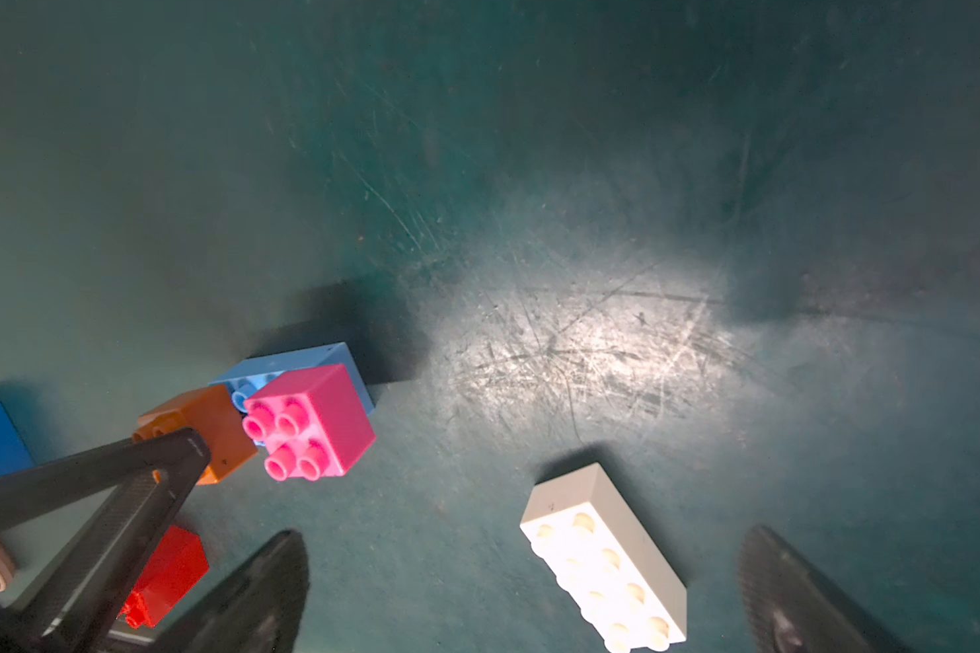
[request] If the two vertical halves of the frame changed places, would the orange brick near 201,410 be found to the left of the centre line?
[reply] No
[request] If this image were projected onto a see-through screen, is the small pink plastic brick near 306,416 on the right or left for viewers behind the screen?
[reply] Right
